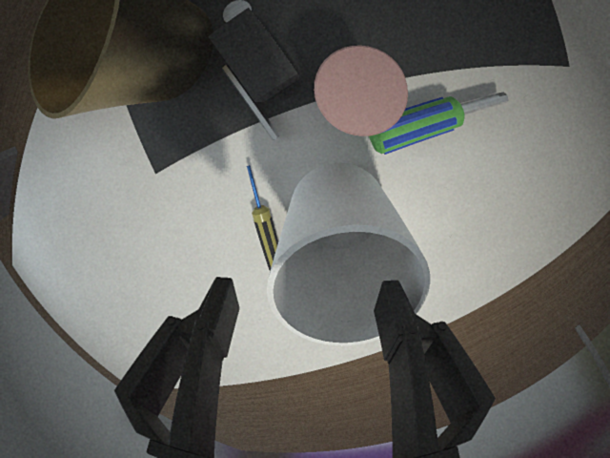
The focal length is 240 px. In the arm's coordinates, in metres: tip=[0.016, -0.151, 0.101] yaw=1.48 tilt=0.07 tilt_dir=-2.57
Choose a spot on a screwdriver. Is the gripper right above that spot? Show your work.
Screwdriver: at (264, 225)
Spot straight below the gripper: (312, 219)
Error right in the picture ≈ -0.038 m
Error up in the picture ≈ -0.001 m
Picture right, in the arm's axes = (cos(yaw), sin(yaw)) = (cos(1.48), sin(1.48)) = (0.091, 0.996)
Picture up, in the arm's axes = (-sin(yaw), cos(yaw)) = (-0.996, 0.091)
Move = error right × picture right + error up × picture up = -0.038 × (0.091, 0.996) + (-0.001) × (-0.996, 0.091) = (-0.002, -0.038) m
Target = tip + move = (0.016, -0.151) + (-0.002, -0.038) = (0.014, -0.189) m
Length of the move = √((-0.002)² + (-0.038)²) = 0.038 m
Lined up (within 0.02 m)? 0.038 ≥ 0.02, so no
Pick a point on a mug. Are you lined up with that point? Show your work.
Mug: at (341, 263)
Spot straight below the gripper: (312, 219)
Error right in the picture ≈ 0.026 m
Error up in the picture ≈ -0.029 m
Picture right, in the arm's axes = (cos(yaw), sin(yaw)) = (cos(1.48), sin(1.48)) = (0.091, 0.996)
Picture up, in the arm's axes = (-sin(yaw), cos(yaw)) = (-0.996, 0.091)
Move = error right × picture right + error up × picture up = 0.026 × (0.091, 0.996) + (-0.029) × (-0.996, 0.091) = (0.031, 0.023) m
Target = tip + move = (0.016, -0.151) + (0.031, 0.023) = (0.047, -0.128) m
Length of the move = √(0.031² + 0.023²) = 0.039 m
Lined up (within 0.02 m)? 0.039 ≥ 0.02, so no
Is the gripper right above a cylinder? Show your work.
Cylinder: at (360, 91)
Spot straight below the gripper: (312, 219)
Error right in the picture ≈ 0.021 m
Error up in the picture ≈ 0.098 m
Picture right, in the arm's axes = (cos(yaw), sin(yaw)) = (cos(1.48), sin(1.48)) = (0.091, 0.996)
Picture up, in the arm's axes = (-sin(yaw), cos(yaw)) = (-0.996, 0.091)
Move = error right × picture right + error up × picture up = 0.021 × (0.091, 0.996) + 0.098 × (-0.996, 0.091) = (-0.096, 0.030) m
Target = tip + move = (0.016, -0.151) + (-0.096, 0.030) = (-0.080, -0.121) m
Length of the move = √((-0.096)² + 0.030²) = 0.101 m
Lined up (within 0.02 m)? 0.101 ≥ 0.02, so no
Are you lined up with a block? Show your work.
Block: at (254, 56)
Spot straight below the gripper: (312, 219)
Error right in the picture ≈ -0.037 m
Error up in the picture ≈ 0.124 m
Picture right, in the arm's axes = (cos(yaw), sin(yaw)) = (cos(1.48), sin(1.48)) = (0.091, 0.996)
Picture up, in the arm's axes = (-sin(yaw), cos(yaw)) = (-0.996, 0.091)
Move = error right × picture right + error up × picture up = -0.037 × (0.091, 0.996) + 0.124 × (-0.996, 0.091) = (-0.127, -0.026) m
Target = tip + move = (0.016, -0.151) + (-0.127, -0.026) = (-0.111, -0.177) m
Length of the move = √((-0.127)² + (-0.026)²) = 0.130 m
Lined up (within 0.02 m)? 0.130 ≥ 0.02, so no
